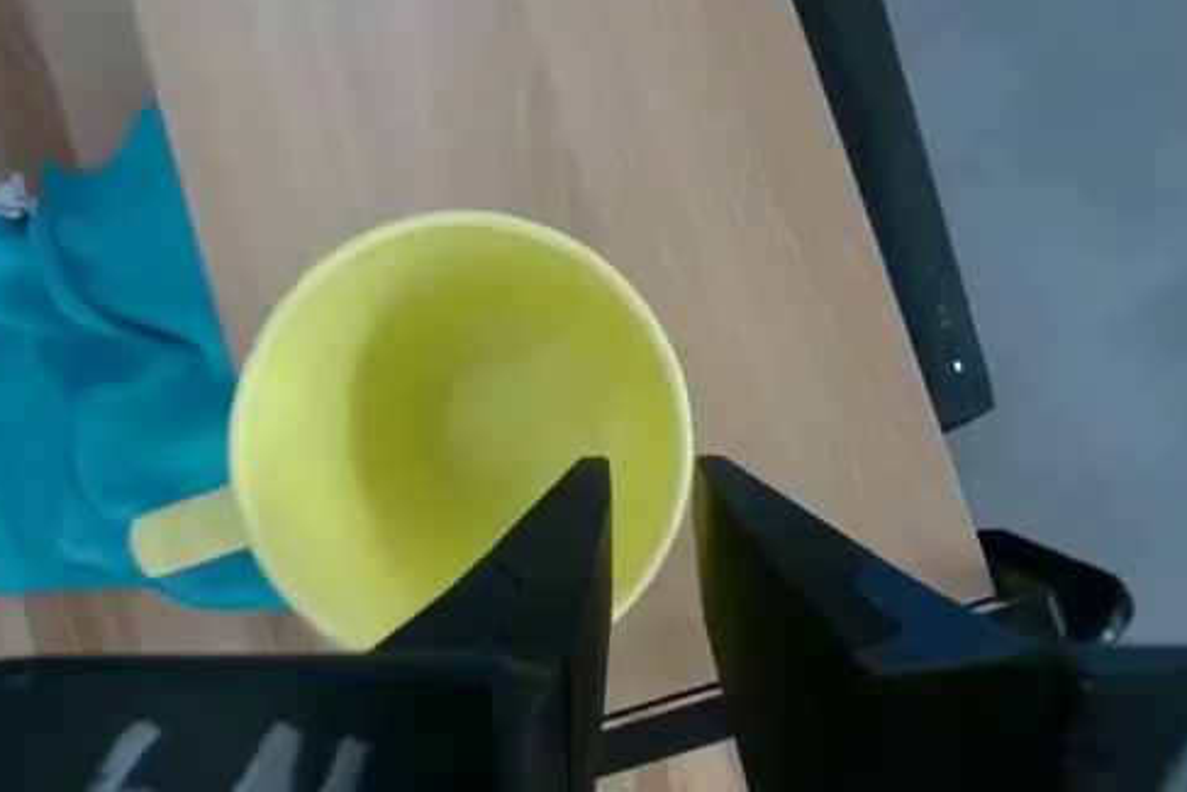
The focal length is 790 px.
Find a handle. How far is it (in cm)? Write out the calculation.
Pixel: (188, 532)
Opposite edges: (174, 503), (197, 564)
Size in the image = √((197 - 174)² + (564 - 503)²) = 65 px
Actual size ≈ 1.3 cm
Depth = focal length · actual size / size in the image = 790 · 1.3 / 65 = 15.8 cm
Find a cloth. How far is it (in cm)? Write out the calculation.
Pixel: (64, 374)
Opposite edges: (41, 191), (67, 587)
Size in the image = √((67 - 41)² + (587 - 191)²) = 397 px
Actual size ≈ 19.1 cm
Depth = focal length · actual size / size in the image = 790 · 19.1 / 397 = 38.0 cm
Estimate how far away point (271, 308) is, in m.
0.24
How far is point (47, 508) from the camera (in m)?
0.38
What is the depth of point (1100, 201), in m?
1.13
